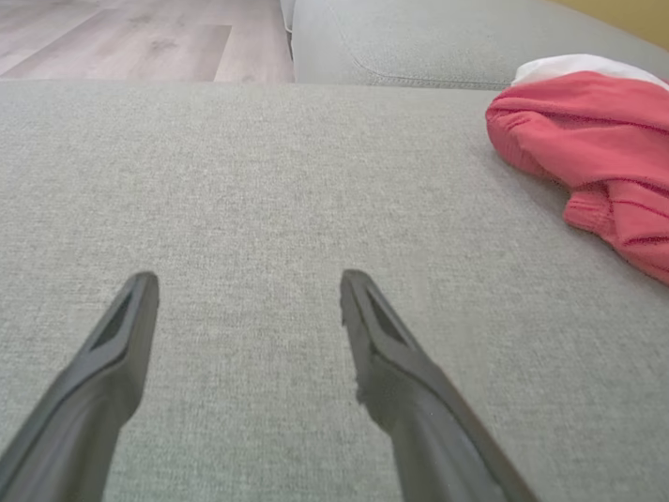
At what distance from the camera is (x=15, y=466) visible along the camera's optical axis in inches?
2.11

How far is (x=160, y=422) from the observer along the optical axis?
0.142 metres

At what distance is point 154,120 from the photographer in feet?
1.002

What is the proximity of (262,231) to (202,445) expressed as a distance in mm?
105

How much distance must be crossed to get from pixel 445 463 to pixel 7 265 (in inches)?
7.62

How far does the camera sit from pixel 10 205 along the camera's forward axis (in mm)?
210

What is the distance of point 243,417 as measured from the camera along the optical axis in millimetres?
149

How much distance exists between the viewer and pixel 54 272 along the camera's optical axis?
0.586ft

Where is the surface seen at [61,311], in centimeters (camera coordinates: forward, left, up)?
(16.5, 10.7, -2.4)

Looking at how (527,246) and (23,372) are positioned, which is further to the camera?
(527,246)

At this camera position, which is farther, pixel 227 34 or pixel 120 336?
pixel 227 34

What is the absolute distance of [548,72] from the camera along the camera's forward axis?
28.0 centimetres

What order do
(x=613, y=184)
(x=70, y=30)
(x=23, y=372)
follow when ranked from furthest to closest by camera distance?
(x=70, y=30)
(x=613, y=184)
(x=23, y=372)

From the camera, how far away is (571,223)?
0.801 feet

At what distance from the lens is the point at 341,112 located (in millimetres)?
347

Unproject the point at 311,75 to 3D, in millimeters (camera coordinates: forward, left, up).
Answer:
(910, 46, 347)

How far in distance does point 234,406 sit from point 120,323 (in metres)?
0.076

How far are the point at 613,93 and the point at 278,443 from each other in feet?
0.766

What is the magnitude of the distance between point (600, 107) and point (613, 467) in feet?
0.560

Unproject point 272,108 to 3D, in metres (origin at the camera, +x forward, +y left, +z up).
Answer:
(0.340, 0.046, 0.107)

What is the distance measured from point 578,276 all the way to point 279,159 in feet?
0.527

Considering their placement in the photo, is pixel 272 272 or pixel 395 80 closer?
pixel 272 272

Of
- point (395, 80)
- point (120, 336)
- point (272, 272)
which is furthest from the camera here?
point (395, 80)
